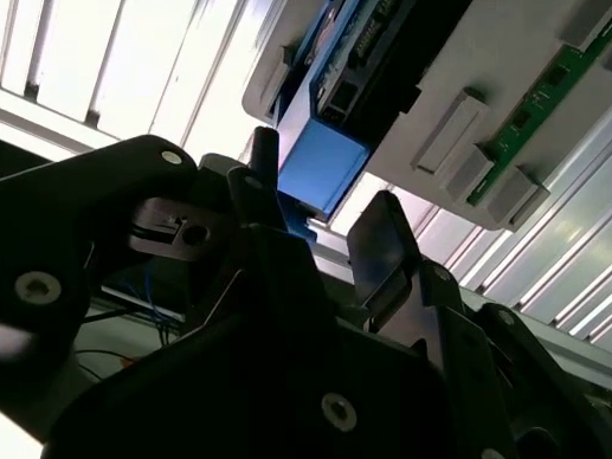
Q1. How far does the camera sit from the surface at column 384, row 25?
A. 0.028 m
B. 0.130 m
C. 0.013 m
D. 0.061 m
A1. B

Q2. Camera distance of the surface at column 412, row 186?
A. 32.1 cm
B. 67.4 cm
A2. A

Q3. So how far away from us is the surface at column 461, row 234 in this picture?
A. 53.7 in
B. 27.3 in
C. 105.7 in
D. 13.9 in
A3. D

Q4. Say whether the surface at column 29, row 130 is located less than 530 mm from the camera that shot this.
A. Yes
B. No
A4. A

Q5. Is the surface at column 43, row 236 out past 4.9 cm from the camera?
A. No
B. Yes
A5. B

